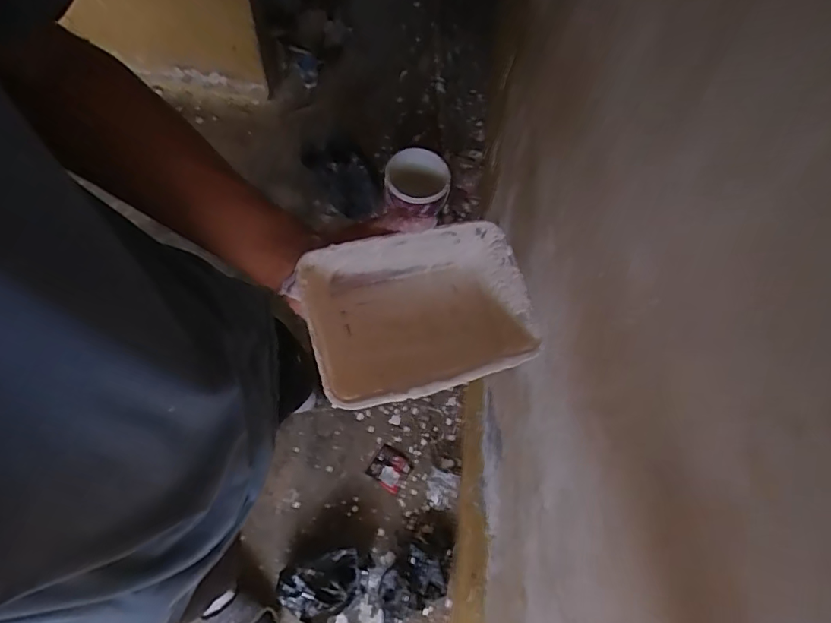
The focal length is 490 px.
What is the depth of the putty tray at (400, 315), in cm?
38.6
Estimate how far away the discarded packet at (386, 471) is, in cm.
122.8
